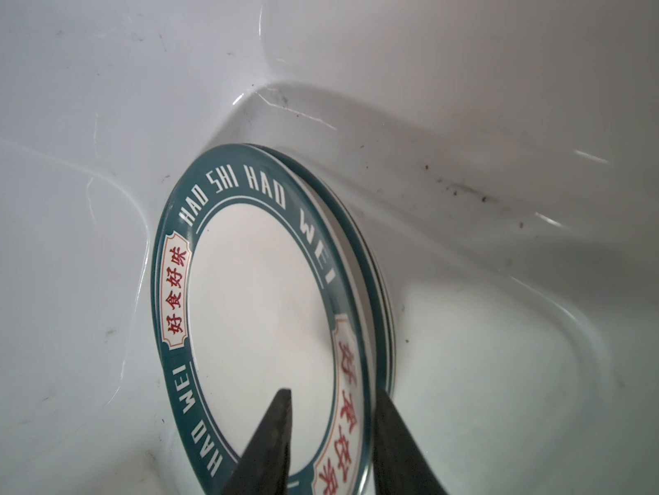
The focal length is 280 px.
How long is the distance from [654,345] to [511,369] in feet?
0.132

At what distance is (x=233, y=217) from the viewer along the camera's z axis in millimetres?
146

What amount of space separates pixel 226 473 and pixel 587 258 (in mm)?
195

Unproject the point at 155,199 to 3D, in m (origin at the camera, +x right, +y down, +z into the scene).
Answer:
(-0.119, -0.031, 0.190)

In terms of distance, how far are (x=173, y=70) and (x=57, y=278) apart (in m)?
0.136

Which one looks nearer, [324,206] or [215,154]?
[324,206]

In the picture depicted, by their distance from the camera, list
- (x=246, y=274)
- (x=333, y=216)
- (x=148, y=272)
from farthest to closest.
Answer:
1. (x=148, y=272)
2. (x=246, y=274)
3. (x=333, y=216)

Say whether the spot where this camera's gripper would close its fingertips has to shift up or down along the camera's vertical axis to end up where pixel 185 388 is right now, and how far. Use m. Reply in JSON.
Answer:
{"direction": "down", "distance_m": 0.038}

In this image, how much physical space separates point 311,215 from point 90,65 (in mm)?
126

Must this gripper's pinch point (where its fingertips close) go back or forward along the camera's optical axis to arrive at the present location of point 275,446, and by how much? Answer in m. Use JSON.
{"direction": "back", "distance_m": 0.024}

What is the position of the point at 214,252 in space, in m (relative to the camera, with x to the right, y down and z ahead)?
(-0.068, 0.002, 0.164)

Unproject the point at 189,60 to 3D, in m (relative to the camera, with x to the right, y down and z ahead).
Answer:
(-0.075, -0.094, 0.147)

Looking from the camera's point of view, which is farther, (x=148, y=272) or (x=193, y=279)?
(x=148, y=272)

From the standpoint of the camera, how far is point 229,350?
17.2 centimetres

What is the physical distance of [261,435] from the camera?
0.240 ft

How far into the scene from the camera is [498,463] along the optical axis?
0.112 metres

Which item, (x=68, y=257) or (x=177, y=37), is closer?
(x=177, y=37)

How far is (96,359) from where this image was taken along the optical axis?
0.211 metres

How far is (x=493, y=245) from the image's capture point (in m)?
0.108

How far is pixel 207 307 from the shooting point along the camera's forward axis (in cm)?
18.0

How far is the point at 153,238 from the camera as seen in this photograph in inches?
8.09

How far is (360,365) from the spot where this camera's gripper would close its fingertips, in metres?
0.017

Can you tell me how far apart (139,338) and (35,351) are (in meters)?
0.059

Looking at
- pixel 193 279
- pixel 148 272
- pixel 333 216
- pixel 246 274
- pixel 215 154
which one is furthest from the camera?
pixel 148 272

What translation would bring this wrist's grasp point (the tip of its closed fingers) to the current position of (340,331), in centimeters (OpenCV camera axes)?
(0.4, -2.2, 0.2)

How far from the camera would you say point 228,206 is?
14.4 cm

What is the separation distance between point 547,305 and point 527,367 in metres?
0.024
